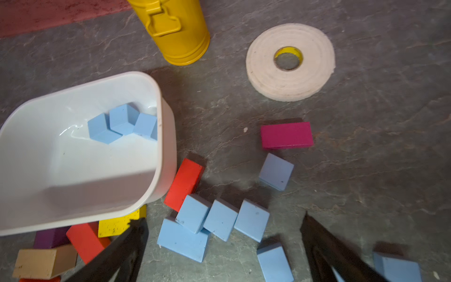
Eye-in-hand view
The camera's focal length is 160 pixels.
How wide is the red block, so I know how far to open the claw? Tell me briefly.
Something like 32 mm.
Estimate the distance from the camera to the red block. Tell me briefly.
Somewhere near 206 mm.
